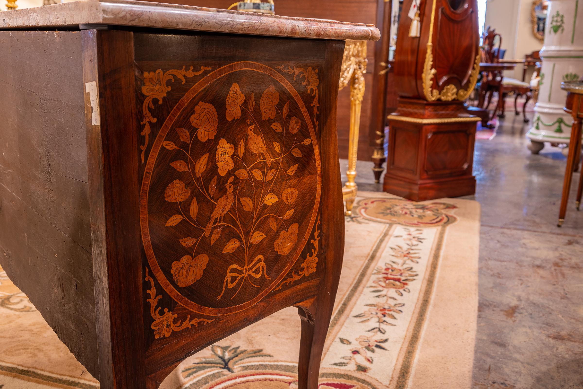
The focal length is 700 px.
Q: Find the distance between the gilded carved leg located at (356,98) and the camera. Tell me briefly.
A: The gilded carved leg located at (356,98) sits 288.5 centimetres from the camera.
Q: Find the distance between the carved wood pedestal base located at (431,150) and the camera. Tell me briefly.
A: The carved wood pedestal base located at (431,150) sits 333.2 centimetres from the camera.
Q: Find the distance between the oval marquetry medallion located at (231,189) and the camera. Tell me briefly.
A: The oval marquetry medallion located at (231,189) sits 125.4 centimetres from the camera.
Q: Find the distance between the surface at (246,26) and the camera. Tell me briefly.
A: The surface at (246,26) sits 116.6 centimetres from the camera.
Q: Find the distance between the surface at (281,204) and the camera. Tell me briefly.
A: The surface at (281,204) sits 133.9 centimetres from the camera.
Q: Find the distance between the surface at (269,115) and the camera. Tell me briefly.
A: The surface at (269,115) sits 128.0 centimetres from the camera.
